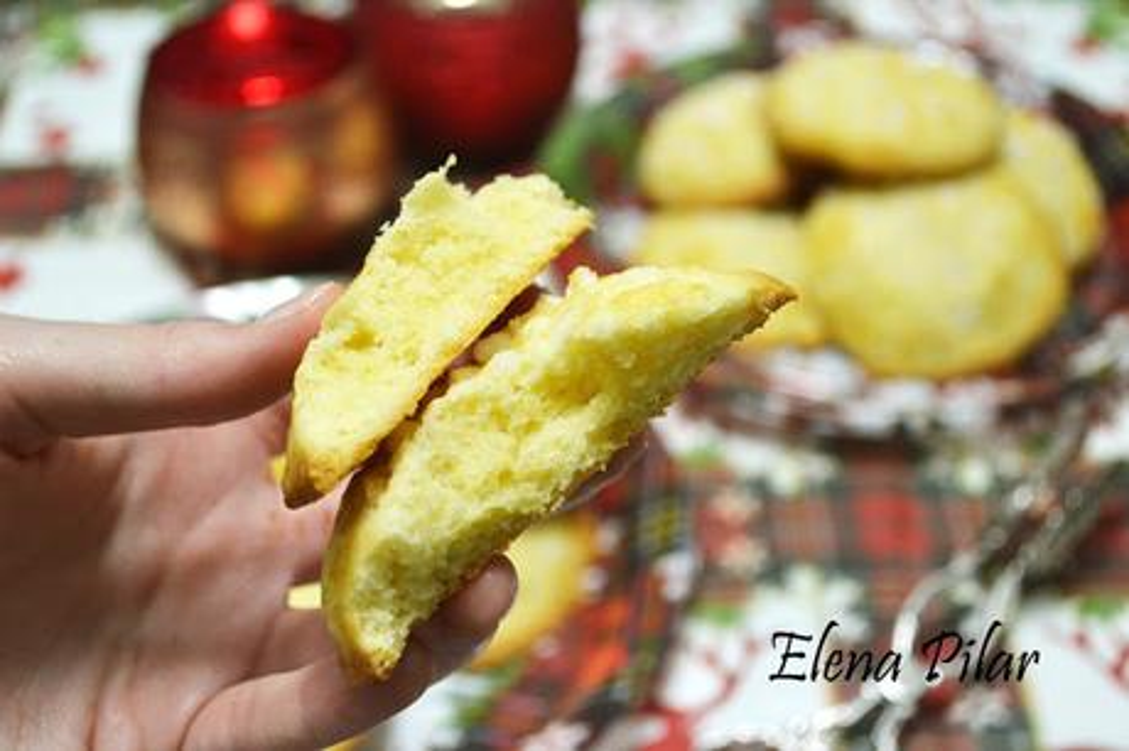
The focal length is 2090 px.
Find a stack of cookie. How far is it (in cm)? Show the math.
Position in the image: (874, 204)
Endpoints: (644, 146), (1086, 258)
Span in pixels = √((1086 − 644)² + (258 − 146)²) = 456 px
Physical span ≈ 12.4 cm
Depth = focal length × physical span ÷ span in pixels = 2090 × 12.4 ÷ 456 = 56.8 cm
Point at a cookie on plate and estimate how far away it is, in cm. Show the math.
Position in the image: (936, 273)
Endpoints: (813, 268), (1066, 281)
Span in pixels = √((1066 − 813)² + (281 − 268)²) = 253 px
Physical span ≈ 6.8 cm
Depth = focal length × physical span ÷ span in pixels = 2090 × 6.8 ÷ 253 = 56.2 cm
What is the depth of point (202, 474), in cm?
45.4
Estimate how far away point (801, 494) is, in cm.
54.5
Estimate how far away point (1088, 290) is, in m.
0.580
